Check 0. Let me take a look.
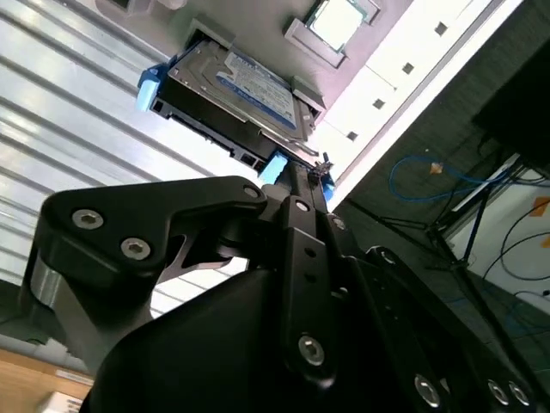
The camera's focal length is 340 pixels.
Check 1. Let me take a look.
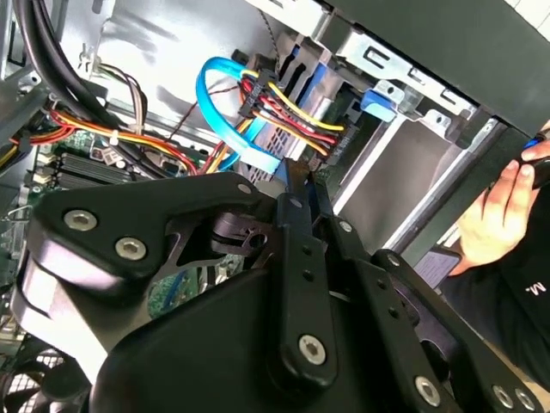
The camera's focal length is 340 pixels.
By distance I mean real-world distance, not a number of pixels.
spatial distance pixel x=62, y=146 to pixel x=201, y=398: 0.296 m
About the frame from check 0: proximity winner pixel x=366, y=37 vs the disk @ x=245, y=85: The disk @ x=245, y=85
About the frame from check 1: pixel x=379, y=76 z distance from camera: 0.147 m
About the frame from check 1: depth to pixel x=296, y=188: 0.133 m
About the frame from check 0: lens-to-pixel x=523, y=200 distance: 1.204 m
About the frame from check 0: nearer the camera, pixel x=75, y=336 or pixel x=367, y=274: Pixel x=75, y=336
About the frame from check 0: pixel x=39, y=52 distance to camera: 0.302 m
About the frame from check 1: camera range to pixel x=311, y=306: 0.074 m
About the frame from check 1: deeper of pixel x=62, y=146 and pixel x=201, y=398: Pixel x=62, y=146
